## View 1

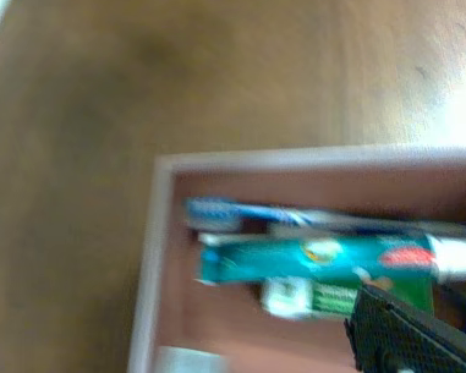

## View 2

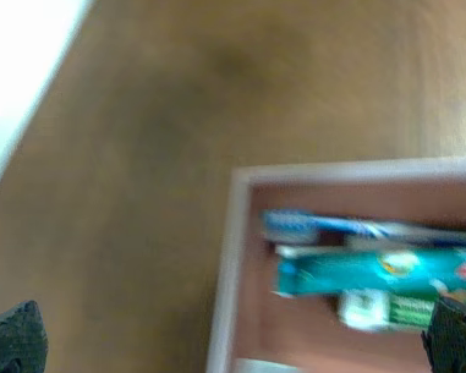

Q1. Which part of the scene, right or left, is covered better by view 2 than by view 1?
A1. left

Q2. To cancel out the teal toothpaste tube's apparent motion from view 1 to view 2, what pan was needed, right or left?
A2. right

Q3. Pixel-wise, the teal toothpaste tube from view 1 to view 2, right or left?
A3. right

